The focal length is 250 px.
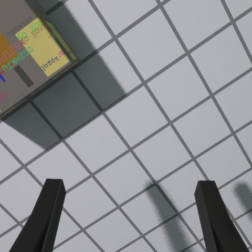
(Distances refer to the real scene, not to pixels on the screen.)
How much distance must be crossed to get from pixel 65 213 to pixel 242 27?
9.80 inches

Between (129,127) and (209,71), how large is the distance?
0.09m

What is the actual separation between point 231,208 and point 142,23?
0.710 feet

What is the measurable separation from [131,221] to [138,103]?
131 mm

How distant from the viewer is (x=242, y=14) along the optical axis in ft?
0.72

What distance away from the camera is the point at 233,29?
0.730ft

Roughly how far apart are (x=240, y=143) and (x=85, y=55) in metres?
0.18

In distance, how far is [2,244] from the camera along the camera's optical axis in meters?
0.27

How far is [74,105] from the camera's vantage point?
231 mm

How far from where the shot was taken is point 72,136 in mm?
239

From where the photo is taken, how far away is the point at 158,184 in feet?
0.86

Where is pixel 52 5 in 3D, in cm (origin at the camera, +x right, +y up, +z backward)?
(-6.0, 9.9, -20.5)

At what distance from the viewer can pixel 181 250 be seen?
29.0cm

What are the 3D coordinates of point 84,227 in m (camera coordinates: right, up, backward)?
(-0.045, -0.109, -0.270)

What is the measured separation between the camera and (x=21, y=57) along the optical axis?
0.16 m

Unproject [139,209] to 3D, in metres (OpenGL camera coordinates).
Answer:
(0.014, -0.090, -0.269)

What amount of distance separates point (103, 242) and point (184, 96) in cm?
18.1

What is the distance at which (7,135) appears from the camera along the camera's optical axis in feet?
0.77
